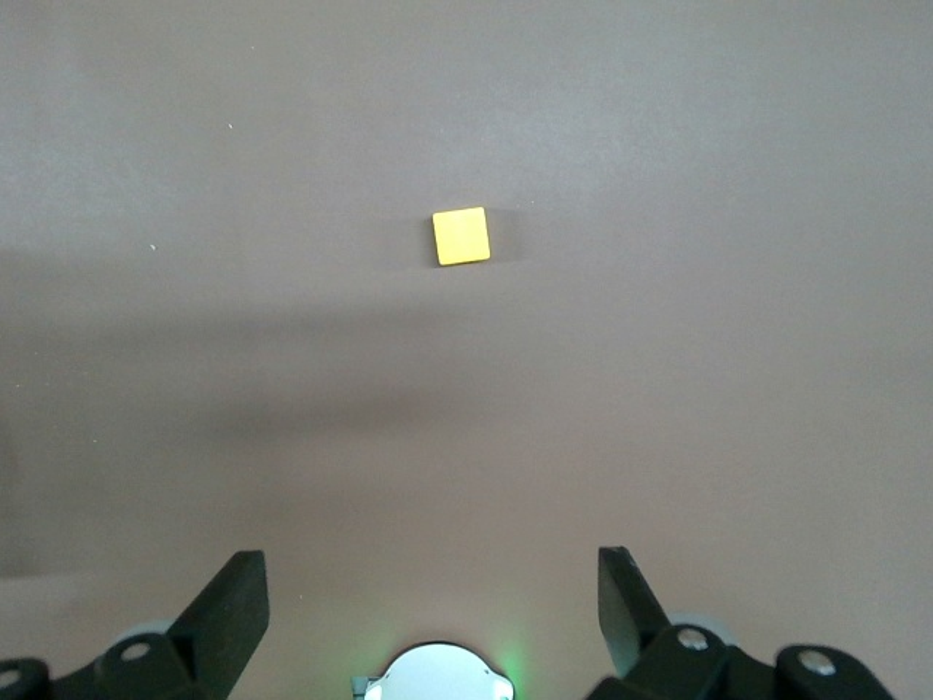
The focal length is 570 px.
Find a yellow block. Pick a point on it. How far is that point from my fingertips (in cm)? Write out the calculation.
Where the fingertips would meet: pixel (432, 557), depth ≈ 16.4 cm
Yellow block: pixel (461, 236), depth ≈ 54.2 cm
Forward = object depth − fingertip depth = 54.2 − 16.4 = 37.8 cm
Right of the fingertips ≈ 0.2 cm
Down from the fingertips ≈ -17.0 cm
Straight-line distance = √(forward² + right² + down²) = √(37.8² + 0.2² + (-17.0)²) = 41.4 cm
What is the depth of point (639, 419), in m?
0.634
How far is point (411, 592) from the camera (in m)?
0.684
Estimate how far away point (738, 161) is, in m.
0.570
